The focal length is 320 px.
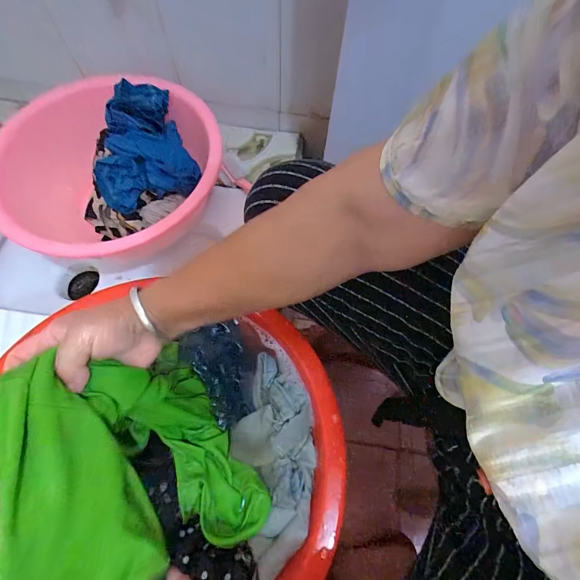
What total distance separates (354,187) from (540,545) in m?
0.229

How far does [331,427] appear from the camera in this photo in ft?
1.236

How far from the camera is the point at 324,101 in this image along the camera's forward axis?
0.659 metres

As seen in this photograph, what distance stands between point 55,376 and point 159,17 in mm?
548

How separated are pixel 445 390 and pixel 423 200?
0.643ft

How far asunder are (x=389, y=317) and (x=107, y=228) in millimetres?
508

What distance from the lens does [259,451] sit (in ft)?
1.245

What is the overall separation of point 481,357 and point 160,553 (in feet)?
0.775

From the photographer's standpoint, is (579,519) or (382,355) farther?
(382,355)

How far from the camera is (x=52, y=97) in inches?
21.79

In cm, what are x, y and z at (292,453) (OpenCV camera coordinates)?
(0.3, 18.7, 36.6)

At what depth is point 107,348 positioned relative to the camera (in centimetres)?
25.8

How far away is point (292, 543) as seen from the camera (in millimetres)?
328

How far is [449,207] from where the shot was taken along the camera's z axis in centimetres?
18.9

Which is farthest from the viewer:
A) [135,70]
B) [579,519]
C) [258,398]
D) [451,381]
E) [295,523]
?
[135,70]

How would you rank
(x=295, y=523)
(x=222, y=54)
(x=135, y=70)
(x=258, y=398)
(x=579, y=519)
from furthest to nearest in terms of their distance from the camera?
(x=135, y=70), (x=222, y=54), (x=258, y=398), (x=295, y=523), (x=579, y=519)

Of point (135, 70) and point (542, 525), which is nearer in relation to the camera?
point (542, 525)

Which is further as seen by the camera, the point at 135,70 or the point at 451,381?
the point at 135,70

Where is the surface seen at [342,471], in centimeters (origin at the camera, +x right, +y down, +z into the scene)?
(5.8, 20.1, 35.6)

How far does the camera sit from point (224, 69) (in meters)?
0.571

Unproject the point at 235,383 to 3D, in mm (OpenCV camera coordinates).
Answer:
(-70, 119, 408)

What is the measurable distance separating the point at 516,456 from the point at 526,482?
11mm

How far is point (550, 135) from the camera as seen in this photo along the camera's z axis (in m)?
0.144
